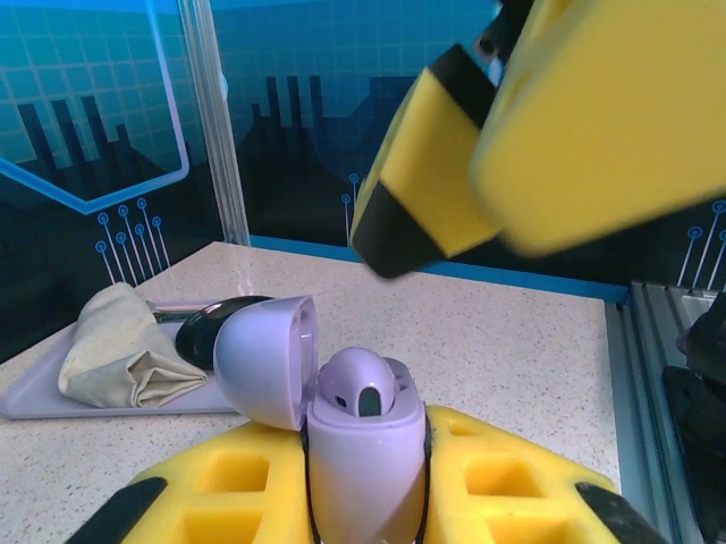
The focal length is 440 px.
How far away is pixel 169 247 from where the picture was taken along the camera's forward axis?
0.786 m

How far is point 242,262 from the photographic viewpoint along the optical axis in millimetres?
790

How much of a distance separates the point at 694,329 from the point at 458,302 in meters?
0.312

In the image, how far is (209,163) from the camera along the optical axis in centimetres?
84.6

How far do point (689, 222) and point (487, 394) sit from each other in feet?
1.298

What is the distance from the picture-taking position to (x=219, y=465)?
69 millimetres

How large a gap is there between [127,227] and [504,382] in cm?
60.9

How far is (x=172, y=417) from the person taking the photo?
461 millimetres

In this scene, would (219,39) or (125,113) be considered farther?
(219,39)

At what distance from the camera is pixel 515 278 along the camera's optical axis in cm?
71.7

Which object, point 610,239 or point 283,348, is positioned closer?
point 283,348

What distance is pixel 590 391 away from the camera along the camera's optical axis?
1.526 ft

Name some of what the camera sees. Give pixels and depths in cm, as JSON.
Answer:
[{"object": "lavender earbud", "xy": [363, 391], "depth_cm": 7.1}]

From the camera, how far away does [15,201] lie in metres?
0.553

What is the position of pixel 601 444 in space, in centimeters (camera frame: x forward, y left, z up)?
(40.4, -22.1, -16.0)

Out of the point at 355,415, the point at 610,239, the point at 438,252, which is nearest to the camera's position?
the point at 355,415

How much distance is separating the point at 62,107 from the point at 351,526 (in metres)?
0.715

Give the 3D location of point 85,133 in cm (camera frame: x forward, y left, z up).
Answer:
(62.3, 39.5, 19.7)
